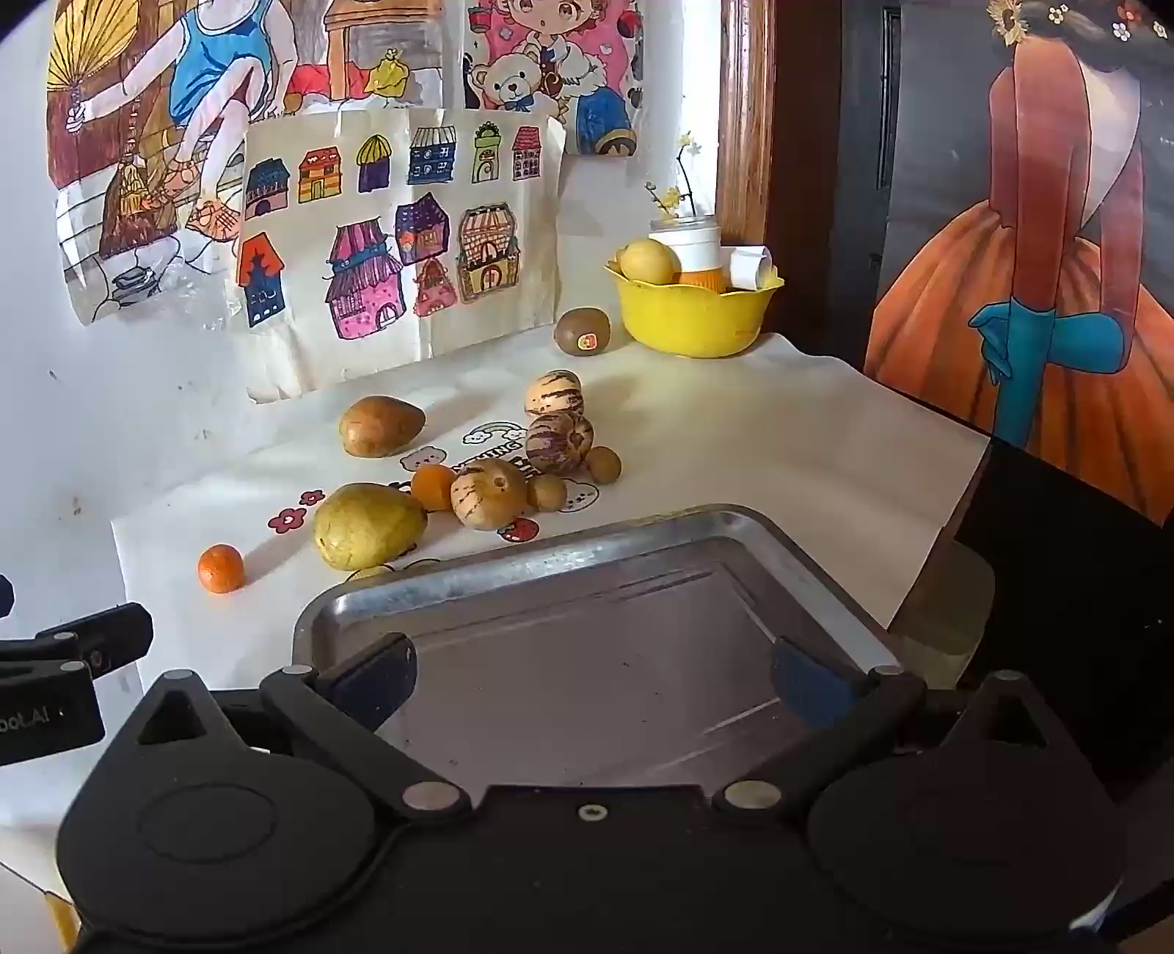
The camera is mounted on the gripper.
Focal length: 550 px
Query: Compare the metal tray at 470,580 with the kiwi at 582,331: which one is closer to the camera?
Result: metal tray
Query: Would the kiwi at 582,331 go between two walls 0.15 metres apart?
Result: Yes
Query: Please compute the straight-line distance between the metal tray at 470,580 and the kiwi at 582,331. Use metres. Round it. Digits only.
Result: 0.37
